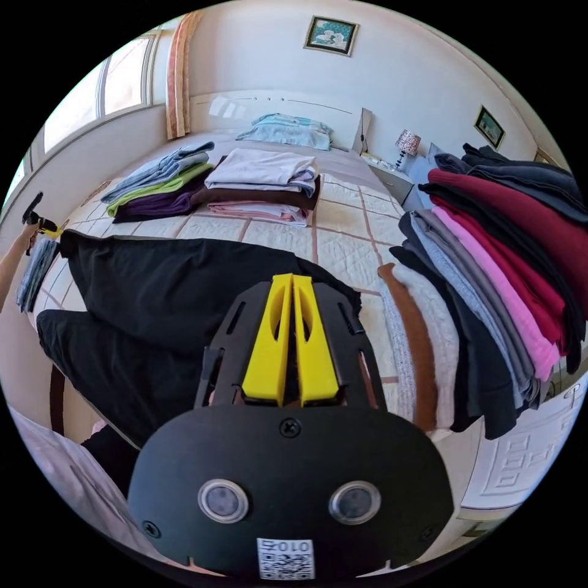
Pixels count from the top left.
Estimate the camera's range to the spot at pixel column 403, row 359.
24.4 centimeters
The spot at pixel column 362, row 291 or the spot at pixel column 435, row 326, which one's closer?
the spot at pixel column 435, row 326
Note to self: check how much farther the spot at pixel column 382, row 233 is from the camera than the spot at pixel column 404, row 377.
24.6 centimeters
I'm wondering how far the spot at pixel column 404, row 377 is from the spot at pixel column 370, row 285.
20.7 centimeters
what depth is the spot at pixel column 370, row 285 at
36.1 centimeters
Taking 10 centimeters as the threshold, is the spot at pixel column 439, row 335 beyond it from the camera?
yes
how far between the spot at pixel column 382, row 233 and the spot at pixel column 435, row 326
38.7 centimeters
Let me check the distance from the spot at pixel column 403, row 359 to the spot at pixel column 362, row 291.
16.3 centimeters
